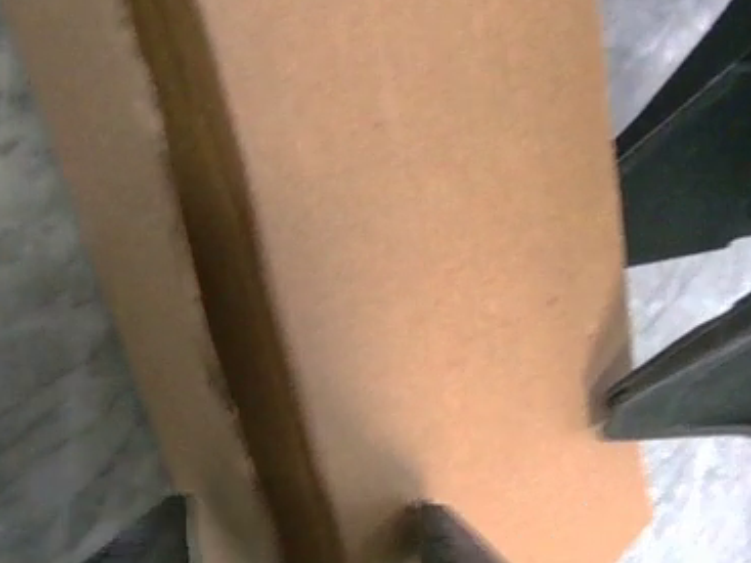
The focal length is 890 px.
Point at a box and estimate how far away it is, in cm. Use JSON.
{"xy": [320, 80], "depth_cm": 11.7}
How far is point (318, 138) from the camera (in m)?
0.119
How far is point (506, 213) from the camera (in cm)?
15.0
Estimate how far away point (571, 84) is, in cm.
15.6
